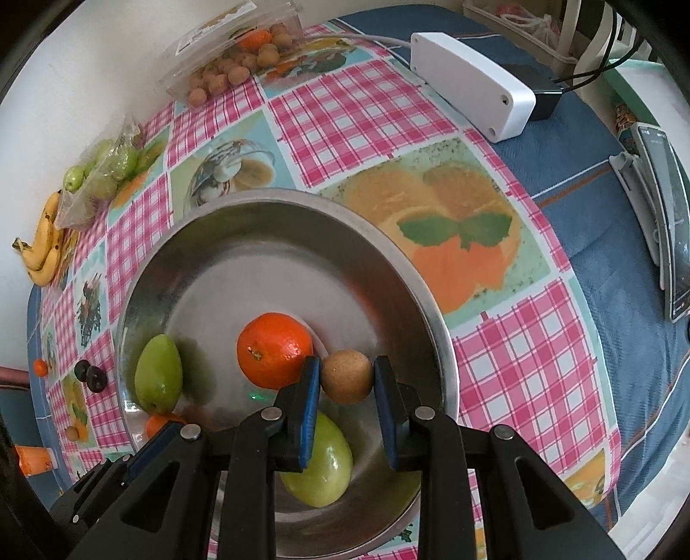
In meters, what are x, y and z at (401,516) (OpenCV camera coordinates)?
(0.027, 0.104, 0.090)

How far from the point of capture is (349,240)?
127 millimetres

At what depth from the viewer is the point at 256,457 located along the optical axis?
0.058 m

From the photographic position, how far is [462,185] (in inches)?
5.73

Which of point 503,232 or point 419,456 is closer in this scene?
point 419,456

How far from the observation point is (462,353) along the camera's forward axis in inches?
5.10

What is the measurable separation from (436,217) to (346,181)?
0.207 feet

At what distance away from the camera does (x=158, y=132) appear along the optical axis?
0.799 feet

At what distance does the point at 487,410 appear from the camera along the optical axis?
0.393 feet

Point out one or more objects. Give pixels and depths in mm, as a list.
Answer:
- orange (274, 349): 117 mm
- small brown round fruit (347, 376): 110 mm

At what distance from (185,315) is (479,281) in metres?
0.197

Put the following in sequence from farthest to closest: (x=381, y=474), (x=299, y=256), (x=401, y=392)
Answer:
(x=299, y=256)
(x=381, y=474)
(x=401, y=392)

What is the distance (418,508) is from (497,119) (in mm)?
232

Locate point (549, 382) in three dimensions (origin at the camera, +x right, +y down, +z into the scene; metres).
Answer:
(0.119, 0.050, 0.113)

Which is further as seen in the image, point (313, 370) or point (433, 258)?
point (433, 258)

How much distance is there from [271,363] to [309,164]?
13.7 centimetres

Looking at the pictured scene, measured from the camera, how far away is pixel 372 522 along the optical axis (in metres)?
0.100

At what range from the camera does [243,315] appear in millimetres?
160
